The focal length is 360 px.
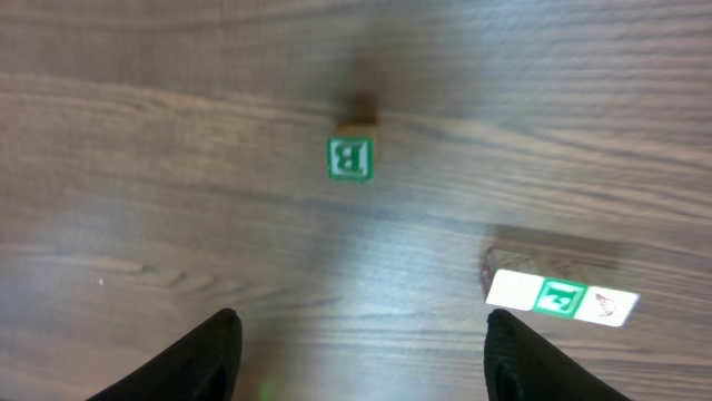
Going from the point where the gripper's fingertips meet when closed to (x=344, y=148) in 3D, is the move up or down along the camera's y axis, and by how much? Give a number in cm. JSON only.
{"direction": "up", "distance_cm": 6.6}

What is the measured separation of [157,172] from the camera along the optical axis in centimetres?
29.0

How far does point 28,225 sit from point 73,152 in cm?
10.7

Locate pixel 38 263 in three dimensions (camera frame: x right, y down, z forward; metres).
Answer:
(-0.317, 0.062, 0.355)

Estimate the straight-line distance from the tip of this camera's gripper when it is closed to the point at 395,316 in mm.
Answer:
230

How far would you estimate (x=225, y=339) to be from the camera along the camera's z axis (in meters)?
0.09

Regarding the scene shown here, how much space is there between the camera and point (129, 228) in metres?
0.32

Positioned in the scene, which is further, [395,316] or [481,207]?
[395,316]

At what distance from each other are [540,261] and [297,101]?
0.675 ft

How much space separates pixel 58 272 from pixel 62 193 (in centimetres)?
9.7

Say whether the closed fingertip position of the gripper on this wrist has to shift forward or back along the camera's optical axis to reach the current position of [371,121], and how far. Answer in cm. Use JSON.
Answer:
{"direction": "forward", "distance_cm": 15.1}

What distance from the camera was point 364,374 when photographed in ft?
1.14

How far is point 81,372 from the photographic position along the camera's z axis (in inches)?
16.51

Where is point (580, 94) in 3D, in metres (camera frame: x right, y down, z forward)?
(0.136, -0.065, 0.219)

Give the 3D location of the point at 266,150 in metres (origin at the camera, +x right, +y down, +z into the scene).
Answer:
(-0.067, -0.037, 0.267)

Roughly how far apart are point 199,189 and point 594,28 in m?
0.29

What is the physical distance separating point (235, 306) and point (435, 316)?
0.600ft

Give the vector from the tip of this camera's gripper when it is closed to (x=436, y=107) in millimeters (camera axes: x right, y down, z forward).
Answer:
(53, -95, 140)

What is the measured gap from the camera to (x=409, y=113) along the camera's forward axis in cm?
24.0

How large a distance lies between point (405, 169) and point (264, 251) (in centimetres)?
13.9

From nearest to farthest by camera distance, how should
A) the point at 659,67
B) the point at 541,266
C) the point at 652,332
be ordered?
the point at 659,67
the point at 541,266
the point at 652,332

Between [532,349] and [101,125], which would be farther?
[101,125]

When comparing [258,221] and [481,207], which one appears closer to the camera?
[481,207]

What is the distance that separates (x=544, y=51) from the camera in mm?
212

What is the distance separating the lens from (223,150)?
0.27m

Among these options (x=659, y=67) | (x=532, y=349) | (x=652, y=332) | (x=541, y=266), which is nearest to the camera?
(x=532, y=349)

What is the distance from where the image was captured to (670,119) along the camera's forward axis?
0.22 metres
